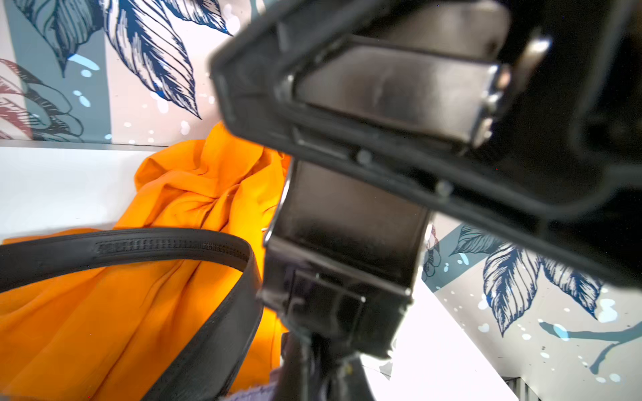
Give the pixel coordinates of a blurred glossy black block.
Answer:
(344, 243)

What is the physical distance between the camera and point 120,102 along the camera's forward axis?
372 millimetres

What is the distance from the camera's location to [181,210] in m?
0.298

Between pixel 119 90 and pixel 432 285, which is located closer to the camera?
pixel 119 90

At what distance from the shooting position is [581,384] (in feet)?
1.445

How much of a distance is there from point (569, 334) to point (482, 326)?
0.487ft

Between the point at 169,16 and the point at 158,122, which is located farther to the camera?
the point at 158,122

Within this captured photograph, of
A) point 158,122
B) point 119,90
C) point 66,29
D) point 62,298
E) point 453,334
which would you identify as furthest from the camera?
point 453,334

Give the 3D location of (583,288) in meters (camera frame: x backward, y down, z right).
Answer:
(-0.415, 0.160, 0.487)

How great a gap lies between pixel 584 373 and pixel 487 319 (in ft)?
0.518

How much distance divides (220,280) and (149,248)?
0.268 ft

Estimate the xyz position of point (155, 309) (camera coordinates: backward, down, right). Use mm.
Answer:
(-229, 108, -167)

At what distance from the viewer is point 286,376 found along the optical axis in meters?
0.064

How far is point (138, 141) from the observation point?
0.423 meters

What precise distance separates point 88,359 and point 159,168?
0.767 feet

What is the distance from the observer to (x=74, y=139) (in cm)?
36.4

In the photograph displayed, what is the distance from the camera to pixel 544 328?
46.4 centimetres

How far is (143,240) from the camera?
0.792ft
